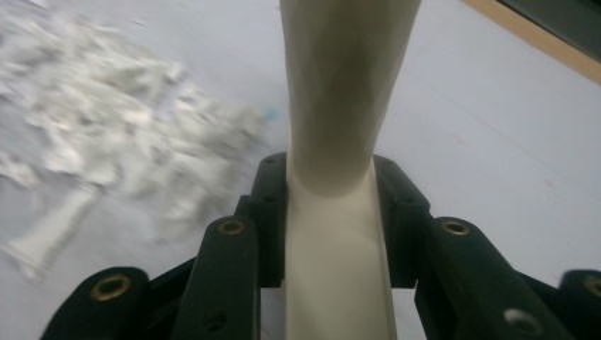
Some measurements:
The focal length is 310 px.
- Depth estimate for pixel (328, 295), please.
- 7.3 cm
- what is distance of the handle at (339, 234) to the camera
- 8.3 cm
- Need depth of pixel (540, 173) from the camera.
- 23.0 cm
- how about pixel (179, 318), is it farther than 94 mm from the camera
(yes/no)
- no
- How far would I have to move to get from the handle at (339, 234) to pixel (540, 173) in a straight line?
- 22.5 cm
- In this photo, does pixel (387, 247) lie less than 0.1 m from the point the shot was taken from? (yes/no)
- yes
